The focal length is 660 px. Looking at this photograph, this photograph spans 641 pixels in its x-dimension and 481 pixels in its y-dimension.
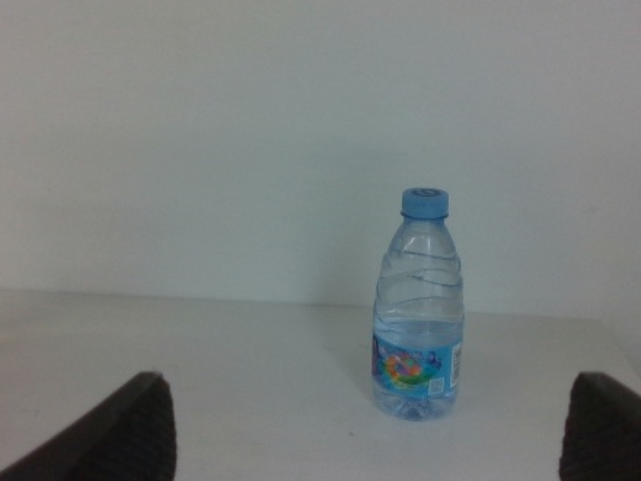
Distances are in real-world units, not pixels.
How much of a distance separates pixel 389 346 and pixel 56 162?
1.307 feet

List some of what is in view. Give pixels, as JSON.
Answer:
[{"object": "water bottle", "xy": [420, 315]}]

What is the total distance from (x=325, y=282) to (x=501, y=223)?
0.185 m

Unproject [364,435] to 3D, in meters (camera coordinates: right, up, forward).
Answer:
(0.032, -0.138, 0.468)

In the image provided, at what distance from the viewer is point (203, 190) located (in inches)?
25.89

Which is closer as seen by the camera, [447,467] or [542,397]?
[447,467]

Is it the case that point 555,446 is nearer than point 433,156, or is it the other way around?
point 555,446

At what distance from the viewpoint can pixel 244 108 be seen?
625 millimetres

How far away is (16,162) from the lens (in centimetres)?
67.0

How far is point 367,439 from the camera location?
1.523ft

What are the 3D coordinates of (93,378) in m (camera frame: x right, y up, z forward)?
(-0.182, -0.111, 0.538)

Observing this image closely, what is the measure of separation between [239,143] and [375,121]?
0.132 meters

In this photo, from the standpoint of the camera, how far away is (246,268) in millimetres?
680

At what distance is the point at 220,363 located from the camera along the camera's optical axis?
1.843 feet

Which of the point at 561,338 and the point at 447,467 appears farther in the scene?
the point at 561,338

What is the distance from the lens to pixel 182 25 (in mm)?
606

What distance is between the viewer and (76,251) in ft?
2.280

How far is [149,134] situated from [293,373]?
0.899 ft
